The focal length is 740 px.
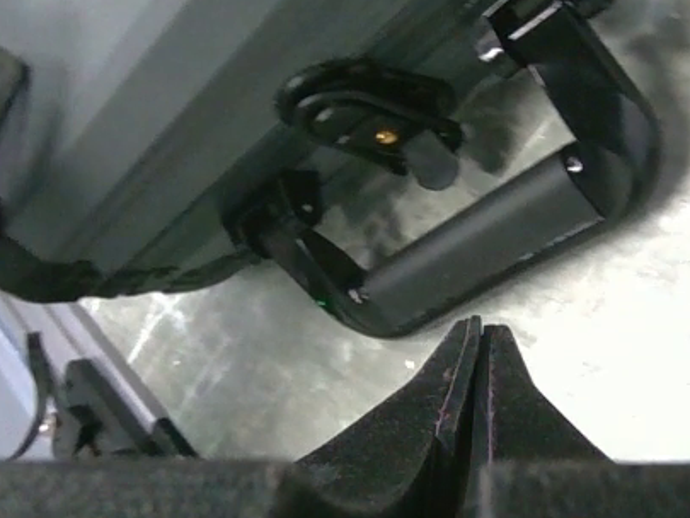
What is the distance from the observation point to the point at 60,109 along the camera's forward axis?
0.743ft

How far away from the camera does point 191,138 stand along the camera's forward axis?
211 millimetres

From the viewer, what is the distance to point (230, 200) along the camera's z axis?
0.834 ft

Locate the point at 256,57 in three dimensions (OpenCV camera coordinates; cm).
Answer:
(-2.0, -4.8, 18.2)

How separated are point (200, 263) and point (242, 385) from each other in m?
0.07

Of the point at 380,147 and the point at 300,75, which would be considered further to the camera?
the point at 380,147

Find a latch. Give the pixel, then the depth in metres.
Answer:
(372,116), 0.205 metres

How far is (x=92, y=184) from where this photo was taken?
0.752 feet

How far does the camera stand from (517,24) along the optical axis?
0.576 ft

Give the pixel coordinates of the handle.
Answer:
[489,242]

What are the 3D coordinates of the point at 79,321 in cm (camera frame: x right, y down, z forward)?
(-14.7, 3.5, 46.5)

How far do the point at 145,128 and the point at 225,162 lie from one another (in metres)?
0.03

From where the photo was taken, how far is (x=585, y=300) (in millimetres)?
211

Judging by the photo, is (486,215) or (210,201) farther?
(210,201)

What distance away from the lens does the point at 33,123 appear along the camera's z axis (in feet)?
0.79

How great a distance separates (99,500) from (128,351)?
413 millimetres

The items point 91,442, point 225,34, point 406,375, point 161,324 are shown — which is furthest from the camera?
point 91,442

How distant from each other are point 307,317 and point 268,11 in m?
0.16

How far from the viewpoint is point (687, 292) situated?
18.6 centimetres
